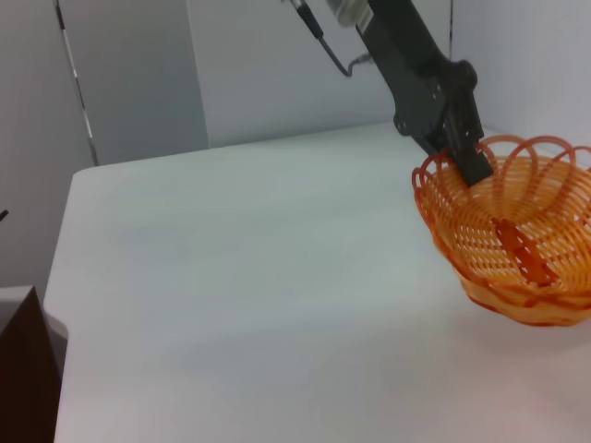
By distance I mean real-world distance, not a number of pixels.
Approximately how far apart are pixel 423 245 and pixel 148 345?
24.9cm

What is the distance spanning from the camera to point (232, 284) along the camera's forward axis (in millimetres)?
464

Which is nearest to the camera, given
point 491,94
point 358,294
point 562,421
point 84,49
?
point 562,421

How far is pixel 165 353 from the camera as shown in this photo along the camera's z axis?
1.262 ft

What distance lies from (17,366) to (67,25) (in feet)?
2.005

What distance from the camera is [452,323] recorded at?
388 millimetres

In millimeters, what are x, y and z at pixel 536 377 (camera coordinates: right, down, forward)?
(138, 91, 333)

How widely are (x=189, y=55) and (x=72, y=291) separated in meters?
0.724

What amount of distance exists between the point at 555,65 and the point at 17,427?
85.1 centimetres

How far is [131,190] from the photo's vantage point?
70.8 cm

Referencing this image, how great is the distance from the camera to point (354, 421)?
31.2 centimetres

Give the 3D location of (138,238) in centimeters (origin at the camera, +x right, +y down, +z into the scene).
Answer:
(-16.6, 1.6, 56.8)

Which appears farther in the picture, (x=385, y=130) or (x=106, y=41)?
(x=106, y=41)

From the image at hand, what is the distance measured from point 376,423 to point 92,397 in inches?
6.91

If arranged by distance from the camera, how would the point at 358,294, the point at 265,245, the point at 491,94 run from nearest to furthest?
1. the point at 358,294
2. the point at 265,245
3. the point at 491,94

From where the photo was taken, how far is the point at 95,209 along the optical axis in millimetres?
652

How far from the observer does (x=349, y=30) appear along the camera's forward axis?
83.6 cm

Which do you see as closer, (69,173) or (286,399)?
(286,399)

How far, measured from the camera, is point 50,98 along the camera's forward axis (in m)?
1.073

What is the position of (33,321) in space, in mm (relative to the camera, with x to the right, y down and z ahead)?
(-414, 153, 873)

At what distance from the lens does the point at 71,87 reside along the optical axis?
107.4 cm

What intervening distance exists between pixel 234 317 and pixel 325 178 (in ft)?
1.006

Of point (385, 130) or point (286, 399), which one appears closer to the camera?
point (286, 399)
